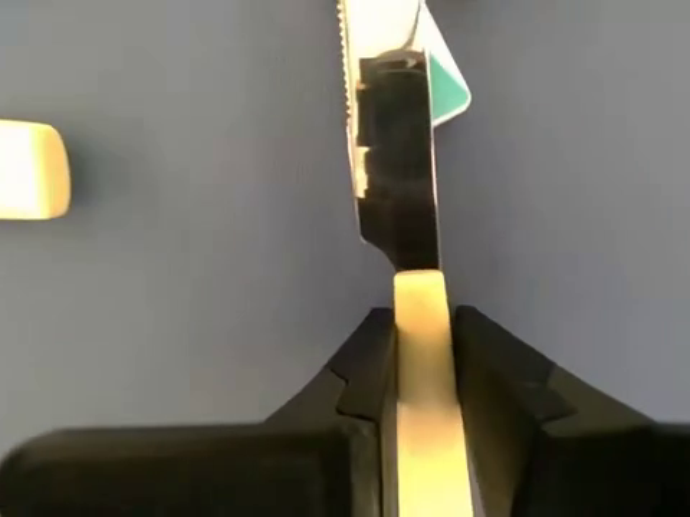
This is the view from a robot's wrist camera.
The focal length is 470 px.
[INFO] the spot at pixel x=608, y=132 distance to camera: 4 in
[INFO] range to the spot at pixel x=158, y=318: 4 in
[INFO] the spot at pixel x=646, y=457 → the spot at pixel x=608, y=132 length: 3 in
[INFO] measured depth of the spot at pixel x=400, y=157: 4 in
[INFO] farthest of the spot at pixel x=646, y=457 and the spot at pixel x=482, y=175: The spot at pixel x=482, y=175
[INFO] the spot at pixel x=48, y=398 z distance from camera: 5 in
[INFO] 3D distance between the spot at pixel x=216, y=464 and the spot at pixel x=482, y=175: 3 in
